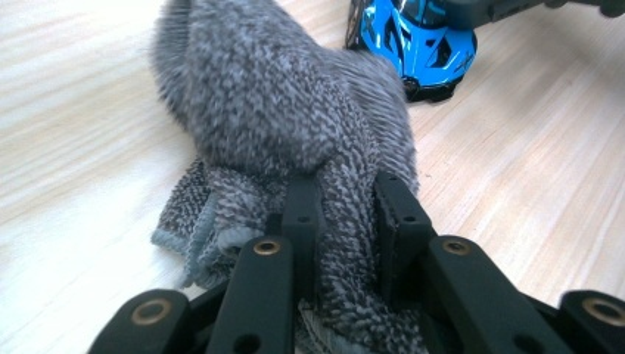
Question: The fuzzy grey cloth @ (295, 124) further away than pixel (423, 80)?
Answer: No

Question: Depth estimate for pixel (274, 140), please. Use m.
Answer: Depth: 0.081m.

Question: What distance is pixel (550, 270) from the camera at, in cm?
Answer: About 16.4cm from the camera.

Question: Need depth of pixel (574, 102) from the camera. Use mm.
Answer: Around 218mm.

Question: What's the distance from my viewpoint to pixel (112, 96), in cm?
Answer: It's 13.2cm away.

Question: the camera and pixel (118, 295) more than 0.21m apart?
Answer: No

